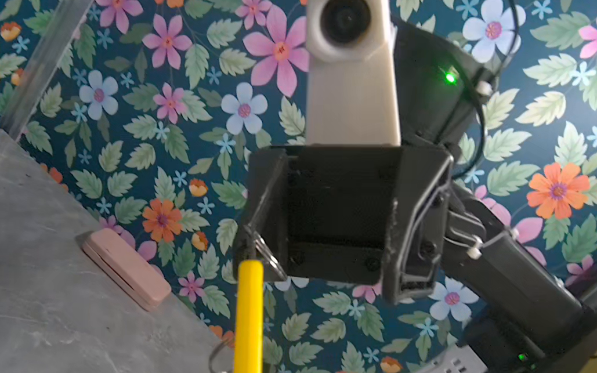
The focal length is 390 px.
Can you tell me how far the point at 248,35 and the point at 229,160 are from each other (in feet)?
0.699

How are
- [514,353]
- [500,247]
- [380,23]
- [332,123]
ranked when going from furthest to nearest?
[514,353] > [500,247] > [332,123] > [380,23]

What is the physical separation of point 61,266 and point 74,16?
46.8 cm

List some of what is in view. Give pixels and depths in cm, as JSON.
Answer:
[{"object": "pink block", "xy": [127, 268], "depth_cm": 62.2}]

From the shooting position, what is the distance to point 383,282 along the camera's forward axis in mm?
165

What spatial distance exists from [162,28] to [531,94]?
648 mm

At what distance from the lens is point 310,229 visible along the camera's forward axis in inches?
8.62

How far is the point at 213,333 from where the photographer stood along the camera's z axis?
70.7 centimetres

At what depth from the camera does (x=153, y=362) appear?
53.9 cm

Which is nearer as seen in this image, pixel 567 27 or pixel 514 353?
pixel 514 353

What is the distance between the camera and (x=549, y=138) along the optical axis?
2.321 feet

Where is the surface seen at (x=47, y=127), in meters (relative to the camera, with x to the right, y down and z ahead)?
(-0.535, -0.117, 0.781)

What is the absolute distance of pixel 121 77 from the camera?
762 mm

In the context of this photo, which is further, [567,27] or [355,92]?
[567,27]

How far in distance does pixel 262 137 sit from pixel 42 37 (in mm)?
470

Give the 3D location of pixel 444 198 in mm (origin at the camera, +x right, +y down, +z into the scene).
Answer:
(64, 7, 189)

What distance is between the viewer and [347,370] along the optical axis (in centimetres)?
77.1

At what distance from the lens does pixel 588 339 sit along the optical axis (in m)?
0.412
